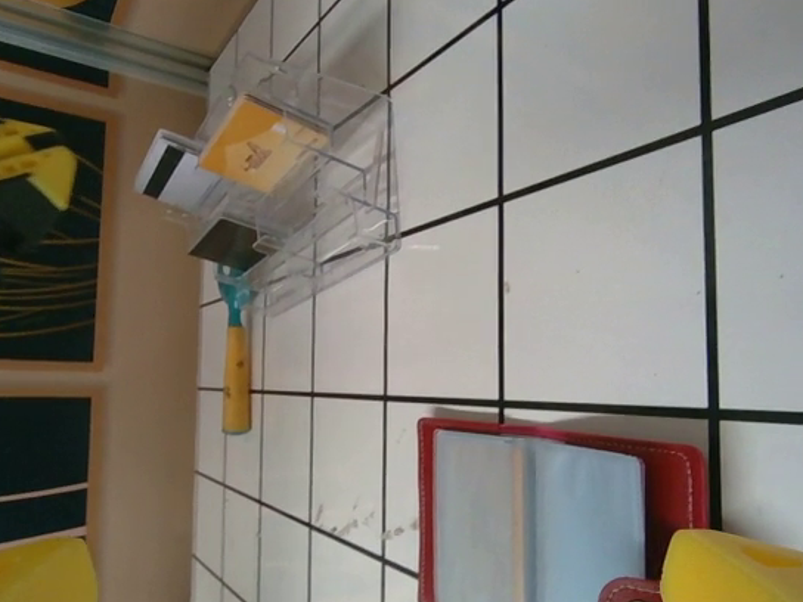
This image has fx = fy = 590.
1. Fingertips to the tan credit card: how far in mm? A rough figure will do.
About 313 mm
